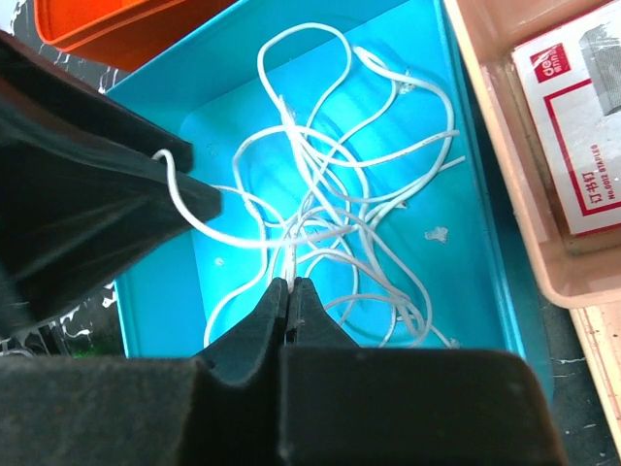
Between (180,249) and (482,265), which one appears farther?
(180,249)

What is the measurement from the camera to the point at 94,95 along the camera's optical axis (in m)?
0.147

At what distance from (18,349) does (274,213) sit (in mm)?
302

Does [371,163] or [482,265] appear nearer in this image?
[482,265]

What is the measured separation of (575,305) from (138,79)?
200 millimetres

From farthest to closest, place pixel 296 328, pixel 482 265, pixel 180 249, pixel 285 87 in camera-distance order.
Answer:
1. pixel 180 249
2. pixel 285 87
3. pixel 482 265
4. pixel 296 328

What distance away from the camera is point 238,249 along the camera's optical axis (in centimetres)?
24.2

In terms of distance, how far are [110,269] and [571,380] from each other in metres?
0.173

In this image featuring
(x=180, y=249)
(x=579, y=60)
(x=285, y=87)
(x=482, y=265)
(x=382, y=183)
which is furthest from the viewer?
(x=180, y=249)

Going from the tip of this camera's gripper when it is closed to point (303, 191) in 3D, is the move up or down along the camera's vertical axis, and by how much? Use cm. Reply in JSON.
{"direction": "up", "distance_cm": 4.0}

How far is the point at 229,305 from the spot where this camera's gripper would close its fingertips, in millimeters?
109

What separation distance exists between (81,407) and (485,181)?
0.113m

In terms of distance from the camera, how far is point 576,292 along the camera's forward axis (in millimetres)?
83

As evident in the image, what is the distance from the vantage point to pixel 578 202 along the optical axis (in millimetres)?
139

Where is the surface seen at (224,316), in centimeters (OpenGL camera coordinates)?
(-5.1, -5.0, -24.9)

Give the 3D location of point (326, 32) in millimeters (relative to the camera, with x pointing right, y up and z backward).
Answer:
(7, 93, -196)

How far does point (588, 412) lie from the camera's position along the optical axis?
0.154 meters

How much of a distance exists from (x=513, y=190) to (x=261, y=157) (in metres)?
0.163

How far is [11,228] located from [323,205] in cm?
12.7

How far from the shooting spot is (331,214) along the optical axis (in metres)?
0.203

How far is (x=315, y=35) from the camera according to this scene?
19.6 cm

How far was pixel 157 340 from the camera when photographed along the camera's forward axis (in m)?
0.225

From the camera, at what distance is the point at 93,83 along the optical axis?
319 mm

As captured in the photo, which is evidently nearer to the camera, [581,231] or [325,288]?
[581,231]

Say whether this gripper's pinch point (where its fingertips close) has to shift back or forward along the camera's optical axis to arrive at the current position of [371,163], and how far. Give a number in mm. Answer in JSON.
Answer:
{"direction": "forward", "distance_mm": 44}

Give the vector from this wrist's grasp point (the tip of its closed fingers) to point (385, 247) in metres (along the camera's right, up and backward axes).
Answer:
(0.041, 0.013, -0.041)

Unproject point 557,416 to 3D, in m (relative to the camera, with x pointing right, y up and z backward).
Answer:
(0.095, -0.071, -0.159)
